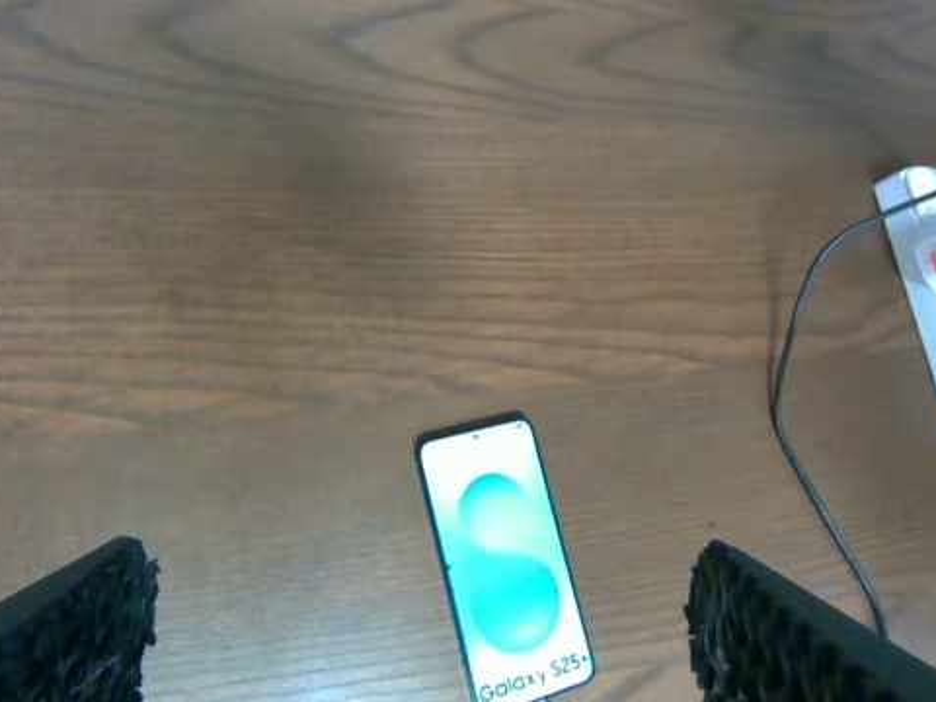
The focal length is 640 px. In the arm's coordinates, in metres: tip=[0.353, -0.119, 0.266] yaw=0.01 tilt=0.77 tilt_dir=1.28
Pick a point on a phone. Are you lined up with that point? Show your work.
Phone: pixel (506, 556)
Spot straight below the gripper: (288, 537)
Gap right in the picture ≈ 0.124 m
Gap up in the picture ≈ -0.010 m
Picture right, in the arm's axes = (cos(yaw), sin(yaw)) = (cos(0.01), sin(0.01)) = (1.000, 0.010)
Picture up, in the arm's axes = (-sin(yaw), cos(yaw)) = (-0.010, 1.000)
Move = gap right * picture right + gap up * picture up = 0.124 * (1.000, 0.010) + (-0.010) * (-0.010, 1.000) = (0.124, -0.009) m
Target = tip + move = (0.353, -0.119) + (0.124, -0.009) = (0.477, -0.128) m
Distance to move = sqrt(0.124^2 + (-0.009)^2) = 0.124 m
Lined up (within 0.02 m)? 0.124 >= 0.02, so no
